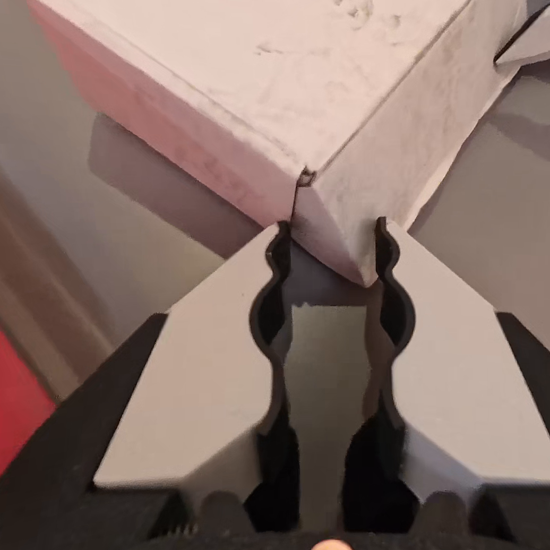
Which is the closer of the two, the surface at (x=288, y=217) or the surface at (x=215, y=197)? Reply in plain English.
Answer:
Comparing how far the surface at (x=288, y=217) and the surface at (x=215, y=197) are from the camera, the nearer is the surface at (x=288, y=217).
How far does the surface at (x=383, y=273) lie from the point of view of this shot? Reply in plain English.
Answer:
The distance between the lens and the surface at (x=383, y=273) is 123 mm.
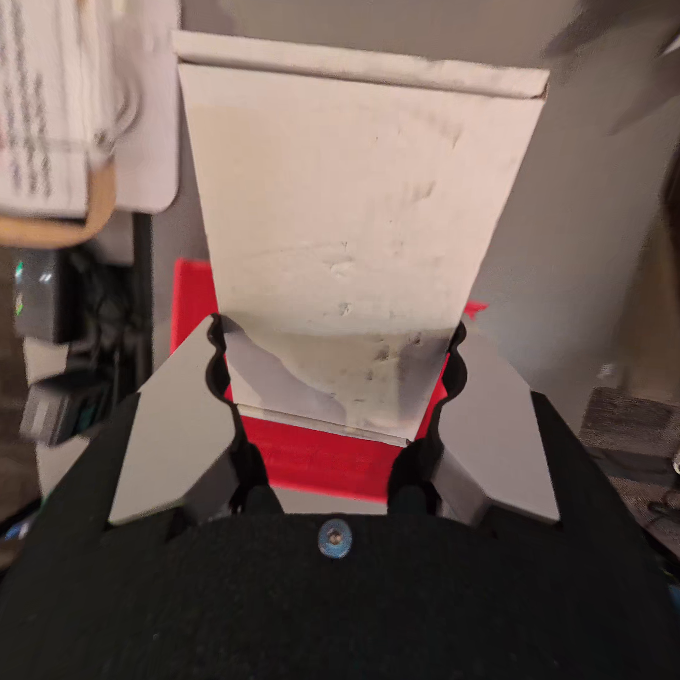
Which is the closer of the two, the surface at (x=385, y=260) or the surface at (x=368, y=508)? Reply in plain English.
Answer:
Comparing how far the surface at (x=385, y=260) and the surface at (x=368, y=508) are from the camera, the nearer is the surface at (x=385, y=260).
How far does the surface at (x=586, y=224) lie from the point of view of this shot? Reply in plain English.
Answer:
The distance between the lens and the surface at (x=586, y=224) is 323 mm.
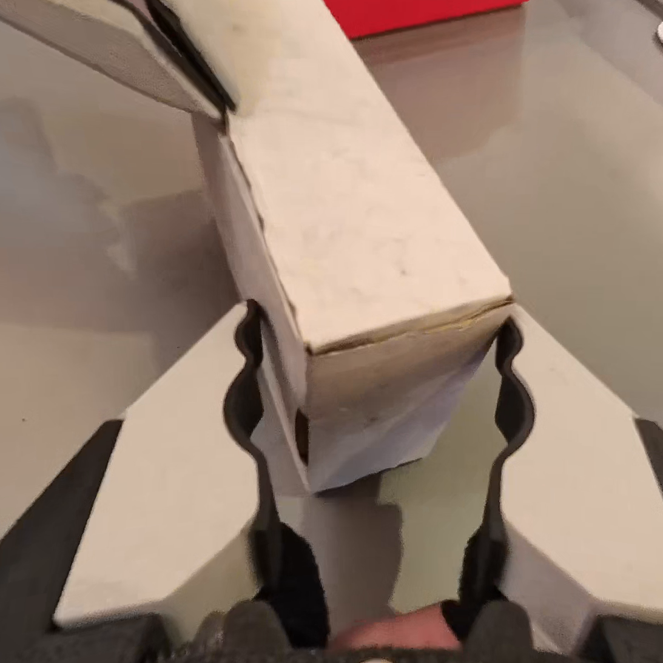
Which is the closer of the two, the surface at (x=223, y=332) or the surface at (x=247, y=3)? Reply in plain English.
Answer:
Comparing how far the surface at (x=223, y=332) and the surface at (x=247, y=3) are from the camera, the nearer is the surface at (x=223, y=332).
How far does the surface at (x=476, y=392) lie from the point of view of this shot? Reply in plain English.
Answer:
The distance between the lens and the surface at (x=476, y=392) is 216 mm.
